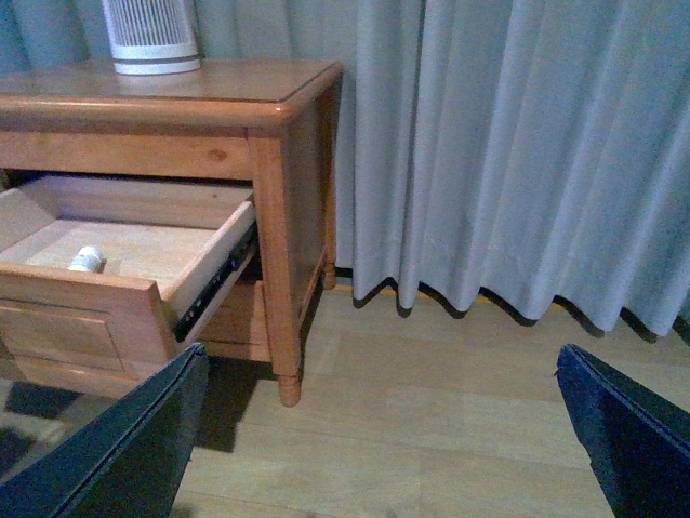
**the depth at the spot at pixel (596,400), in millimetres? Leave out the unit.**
86

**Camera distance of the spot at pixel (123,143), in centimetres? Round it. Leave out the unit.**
50

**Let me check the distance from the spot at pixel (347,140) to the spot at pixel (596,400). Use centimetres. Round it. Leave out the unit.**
83

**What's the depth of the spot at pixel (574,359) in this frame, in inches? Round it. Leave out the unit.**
4

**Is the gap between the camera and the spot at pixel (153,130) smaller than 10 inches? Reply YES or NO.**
NO

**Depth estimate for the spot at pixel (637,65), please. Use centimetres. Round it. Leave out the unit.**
67

